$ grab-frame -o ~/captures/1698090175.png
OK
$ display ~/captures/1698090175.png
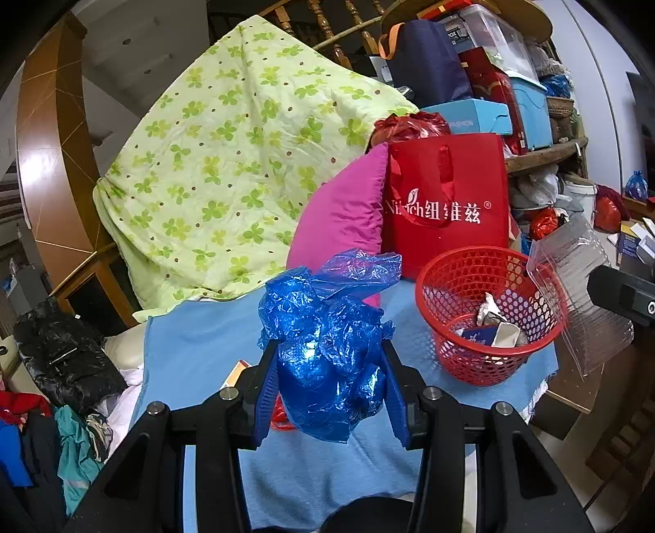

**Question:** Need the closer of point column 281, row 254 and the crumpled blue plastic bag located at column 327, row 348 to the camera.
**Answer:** The crumpled blue plastic bag located at column 327, row 348

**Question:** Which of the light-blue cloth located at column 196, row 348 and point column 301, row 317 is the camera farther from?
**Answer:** The light-blue cloth located at column 196, row 348

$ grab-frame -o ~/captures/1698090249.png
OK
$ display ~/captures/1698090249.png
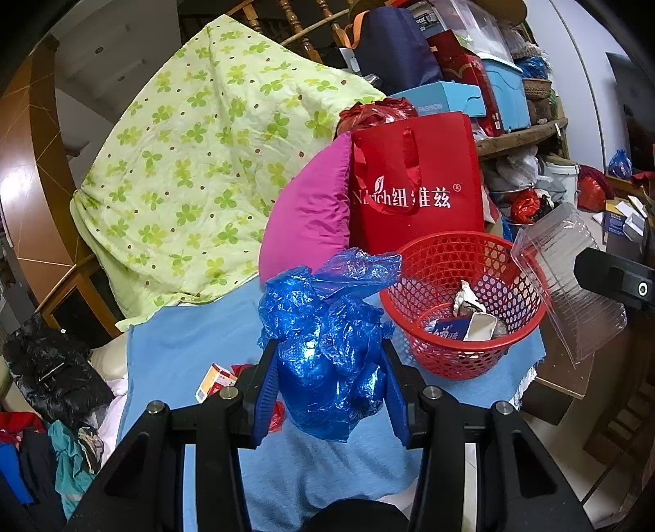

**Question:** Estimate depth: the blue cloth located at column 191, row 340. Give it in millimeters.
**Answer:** Roughly 669 millimetres

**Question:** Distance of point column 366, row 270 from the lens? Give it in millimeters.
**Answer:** Roughly 151 millimetres

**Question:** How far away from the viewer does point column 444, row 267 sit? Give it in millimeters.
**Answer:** Roughly 411 millimetres

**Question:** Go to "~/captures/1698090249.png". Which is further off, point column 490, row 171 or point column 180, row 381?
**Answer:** Point column 490, row 171

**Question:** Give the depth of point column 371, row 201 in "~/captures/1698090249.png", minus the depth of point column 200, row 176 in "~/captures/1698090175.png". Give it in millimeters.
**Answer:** -474 millimetres

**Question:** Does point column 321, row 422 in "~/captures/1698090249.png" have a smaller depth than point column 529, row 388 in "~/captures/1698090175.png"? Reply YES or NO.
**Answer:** YES

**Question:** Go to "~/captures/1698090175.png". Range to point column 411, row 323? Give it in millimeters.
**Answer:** Roughly 487 millimetres

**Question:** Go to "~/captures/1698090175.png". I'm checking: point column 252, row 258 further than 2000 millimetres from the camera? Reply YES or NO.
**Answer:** NO

